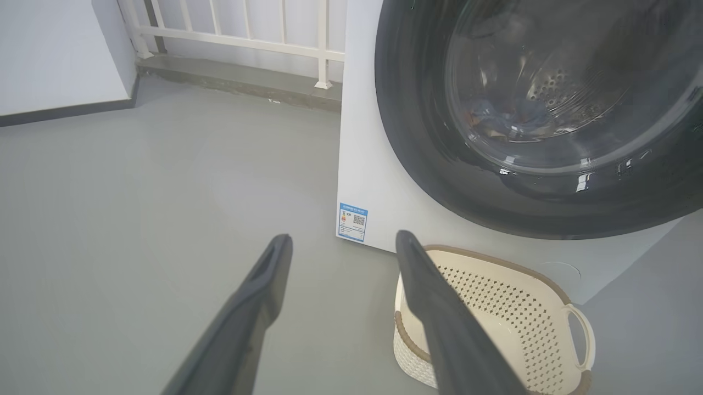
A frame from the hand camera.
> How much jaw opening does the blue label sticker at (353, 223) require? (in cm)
6.7
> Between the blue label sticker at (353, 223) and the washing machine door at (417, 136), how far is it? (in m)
0.270
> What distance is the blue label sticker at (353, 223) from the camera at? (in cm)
62.4
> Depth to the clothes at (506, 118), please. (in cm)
44.1
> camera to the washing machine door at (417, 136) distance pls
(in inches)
16.5
